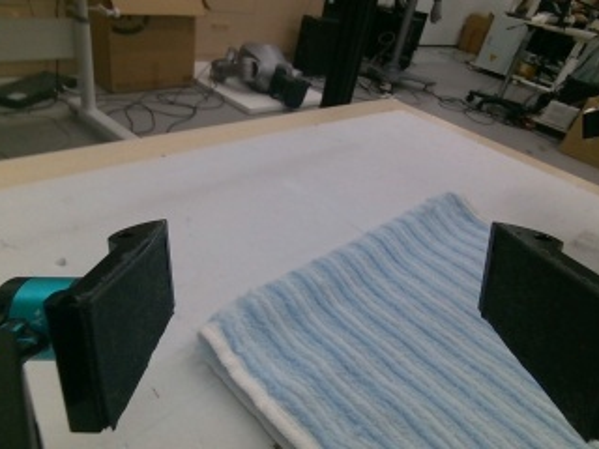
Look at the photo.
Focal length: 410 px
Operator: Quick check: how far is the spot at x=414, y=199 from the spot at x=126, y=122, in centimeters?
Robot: Around 175.0 cm.
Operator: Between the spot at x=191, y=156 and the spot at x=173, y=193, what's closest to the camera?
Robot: The spot at x=173, y=193.
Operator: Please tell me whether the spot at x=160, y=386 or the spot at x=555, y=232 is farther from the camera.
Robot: The spot at x=555, y=232 is the more distant one.
